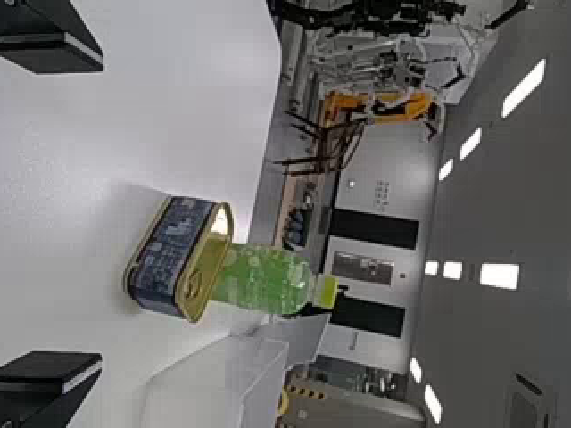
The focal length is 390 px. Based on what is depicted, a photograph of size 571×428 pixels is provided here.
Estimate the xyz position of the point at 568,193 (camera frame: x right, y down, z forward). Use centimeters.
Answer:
(260.8, -19.0, 350.3)

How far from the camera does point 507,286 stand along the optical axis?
4516 millimetres

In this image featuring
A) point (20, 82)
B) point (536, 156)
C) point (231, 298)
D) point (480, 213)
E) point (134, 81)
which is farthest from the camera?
point (480, 213)

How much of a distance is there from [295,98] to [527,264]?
120.84 inches

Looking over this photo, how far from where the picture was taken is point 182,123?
0.348 m

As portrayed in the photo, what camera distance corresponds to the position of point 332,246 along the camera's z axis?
36.539ft

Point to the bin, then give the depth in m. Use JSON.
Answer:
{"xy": [218, 380], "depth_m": 0.373}

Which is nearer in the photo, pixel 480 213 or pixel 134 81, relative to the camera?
pixel 134 81

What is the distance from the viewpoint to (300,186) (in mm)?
5175

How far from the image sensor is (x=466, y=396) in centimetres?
526.2

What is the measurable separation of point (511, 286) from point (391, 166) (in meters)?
6.772

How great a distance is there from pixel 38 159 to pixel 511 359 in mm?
4876

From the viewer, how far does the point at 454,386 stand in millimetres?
5970

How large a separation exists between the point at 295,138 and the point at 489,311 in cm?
336.5

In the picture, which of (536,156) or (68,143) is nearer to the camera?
(68,143)

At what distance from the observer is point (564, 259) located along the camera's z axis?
3339 mm

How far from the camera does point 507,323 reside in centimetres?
434.0

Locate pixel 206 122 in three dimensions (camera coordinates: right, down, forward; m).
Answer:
(-0.081, -0.094, 0.394)

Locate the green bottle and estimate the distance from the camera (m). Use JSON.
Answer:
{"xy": [261, 279], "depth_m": 0.345}
